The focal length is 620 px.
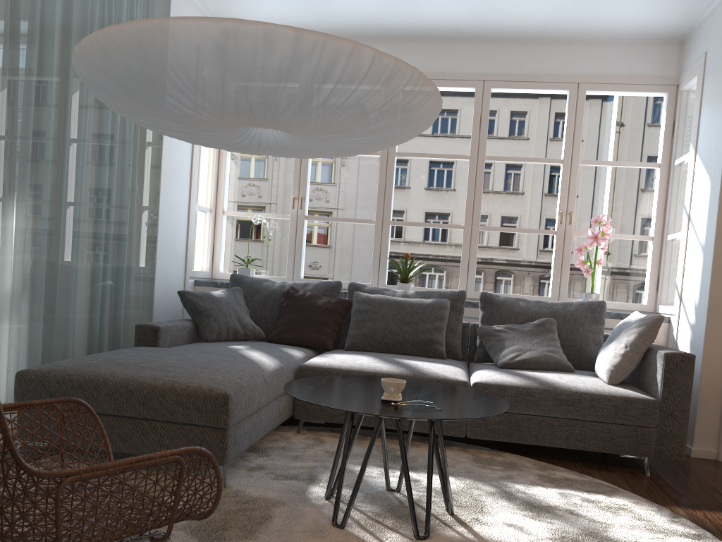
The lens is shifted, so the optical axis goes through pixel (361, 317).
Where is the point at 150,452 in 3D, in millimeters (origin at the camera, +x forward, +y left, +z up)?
(2580, 871, -557)

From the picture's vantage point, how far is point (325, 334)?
407cm

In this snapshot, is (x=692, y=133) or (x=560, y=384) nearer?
(x=560, y=384)

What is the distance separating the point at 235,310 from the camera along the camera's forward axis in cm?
415

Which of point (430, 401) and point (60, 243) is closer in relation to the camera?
point (430, 401)

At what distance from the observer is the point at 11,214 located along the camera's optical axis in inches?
111

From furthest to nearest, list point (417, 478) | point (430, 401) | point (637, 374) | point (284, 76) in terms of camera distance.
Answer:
1. point (637, 374)
2. point (417, 478)
3. point (430, 401)
4. point (284, 76)

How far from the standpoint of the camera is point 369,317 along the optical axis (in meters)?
4.09

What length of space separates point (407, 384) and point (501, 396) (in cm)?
88

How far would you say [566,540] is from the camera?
7.39 ft

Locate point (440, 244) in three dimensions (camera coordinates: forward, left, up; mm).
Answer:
(59581, -7580, 7008)

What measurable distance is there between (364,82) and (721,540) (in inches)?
85.0

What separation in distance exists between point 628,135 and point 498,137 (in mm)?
11388

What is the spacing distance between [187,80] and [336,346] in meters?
2.57

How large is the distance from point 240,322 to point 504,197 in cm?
5600

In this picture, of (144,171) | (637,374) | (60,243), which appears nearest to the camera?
(60,243)

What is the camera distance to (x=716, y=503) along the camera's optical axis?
2.85m

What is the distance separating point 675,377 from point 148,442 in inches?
100

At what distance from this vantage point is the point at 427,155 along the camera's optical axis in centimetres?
482

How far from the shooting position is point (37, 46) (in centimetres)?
289

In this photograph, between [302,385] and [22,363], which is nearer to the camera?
[302,385]

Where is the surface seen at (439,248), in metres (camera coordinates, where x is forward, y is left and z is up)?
(59.63, -7.52, 6.68)

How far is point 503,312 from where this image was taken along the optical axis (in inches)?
162
